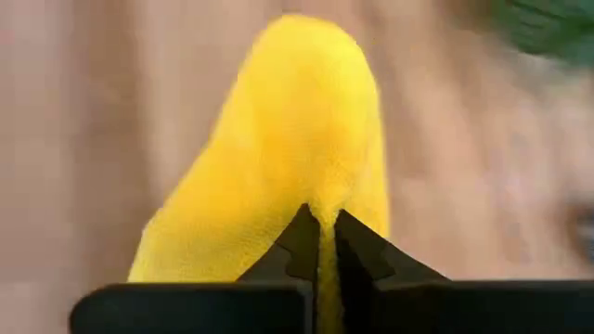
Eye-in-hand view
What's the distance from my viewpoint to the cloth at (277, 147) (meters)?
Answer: approx. 0.129 m
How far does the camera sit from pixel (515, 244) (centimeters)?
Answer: approx. 18.8 cm
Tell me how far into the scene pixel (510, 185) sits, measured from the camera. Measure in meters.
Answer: approx. 0.197 m
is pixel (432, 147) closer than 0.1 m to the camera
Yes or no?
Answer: no
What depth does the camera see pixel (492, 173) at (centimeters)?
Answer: approx. 19.3 cm
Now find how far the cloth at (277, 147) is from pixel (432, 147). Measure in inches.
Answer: approx. 4.1 in
